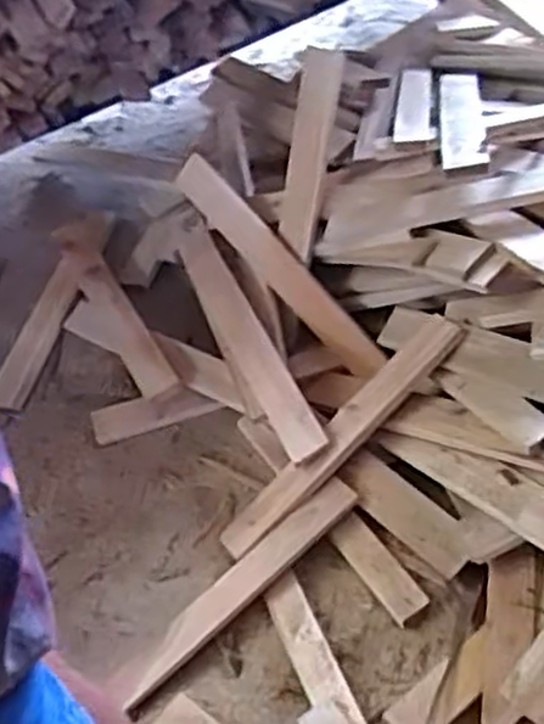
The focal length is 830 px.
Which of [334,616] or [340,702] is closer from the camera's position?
[340,702]

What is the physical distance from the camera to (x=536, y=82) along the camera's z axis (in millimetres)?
1595

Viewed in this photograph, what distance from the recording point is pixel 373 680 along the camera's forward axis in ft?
3.74

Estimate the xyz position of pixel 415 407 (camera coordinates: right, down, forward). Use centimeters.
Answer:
(23.2, 7.5, 132.4)

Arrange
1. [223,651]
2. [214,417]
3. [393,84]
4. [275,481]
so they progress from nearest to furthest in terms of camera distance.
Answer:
[223,651], [275,481], [214,417], [393,84]

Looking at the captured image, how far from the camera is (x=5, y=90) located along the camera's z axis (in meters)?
1.57

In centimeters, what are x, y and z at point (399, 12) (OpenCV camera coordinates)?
(34.7, -93.0, 232.7)

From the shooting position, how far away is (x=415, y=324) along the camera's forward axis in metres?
1.39

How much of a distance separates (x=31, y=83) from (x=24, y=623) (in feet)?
4.56

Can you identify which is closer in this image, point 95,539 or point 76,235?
point 95,539

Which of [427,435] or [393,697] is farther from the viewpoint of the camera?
[427,435]

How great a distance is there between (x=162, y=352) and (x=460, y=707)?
802 millimetres

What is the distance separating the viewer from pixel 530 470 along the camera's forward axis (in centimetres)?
114.5

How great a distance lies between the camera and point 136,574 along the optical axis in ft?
4.20

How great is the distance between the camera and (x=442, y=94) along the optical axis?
5.275ft

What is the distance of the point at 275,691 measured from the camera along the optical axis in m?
1.14

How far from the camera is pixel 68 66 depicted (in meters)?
1.66

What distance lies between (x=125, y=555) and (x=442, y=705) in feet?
1.75

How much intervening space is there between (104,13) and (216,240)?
0.46m

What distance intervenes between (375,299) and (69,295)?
612 mm

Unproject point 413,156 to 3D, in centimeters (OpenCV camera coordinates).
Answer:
(24.1, -34.4, 144.3)

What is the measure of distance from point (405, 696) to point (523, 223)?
736mm

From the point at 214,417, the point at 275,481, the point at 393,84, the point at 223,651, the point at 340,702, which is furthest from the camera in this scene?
the point at 393,84
